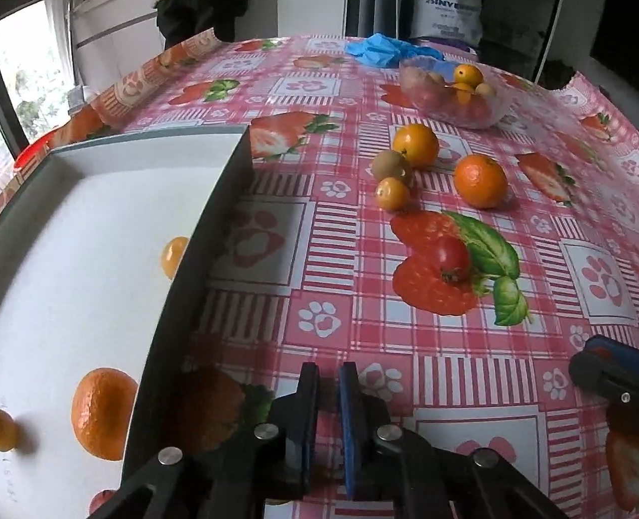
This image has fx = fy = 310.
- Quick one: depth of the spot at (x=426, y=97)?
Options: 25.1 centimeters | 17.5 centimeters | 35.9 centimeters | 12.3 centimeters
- 25.1 centimeters
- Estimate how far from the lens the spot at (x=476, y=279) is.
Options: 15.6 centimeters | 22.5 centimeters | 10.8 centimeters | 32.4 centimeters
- 15.6 centimeters
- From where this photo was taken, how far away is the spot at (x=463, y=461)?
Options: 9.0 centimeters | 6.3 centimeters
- 6.3 centimeters
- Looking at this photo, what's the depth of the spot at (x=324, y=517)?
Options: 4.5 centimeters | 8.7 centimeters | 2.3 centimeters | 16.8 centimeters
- 8.7 centimeters
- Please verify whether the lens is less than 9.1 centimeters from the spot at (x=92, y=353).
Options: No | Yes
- No
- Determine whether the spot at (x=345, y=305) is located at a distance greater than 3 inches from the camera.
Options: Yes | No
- Yes
